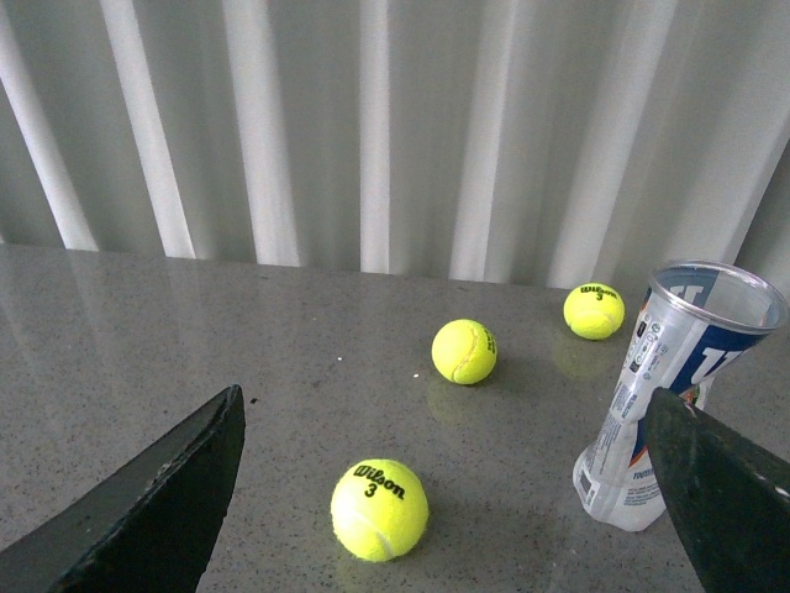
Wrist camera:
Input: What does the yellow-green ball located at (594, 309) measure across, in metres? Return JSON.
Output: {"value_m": 0.067}
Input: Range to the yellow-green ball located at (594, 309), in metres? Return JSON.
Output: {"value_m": 0.579}
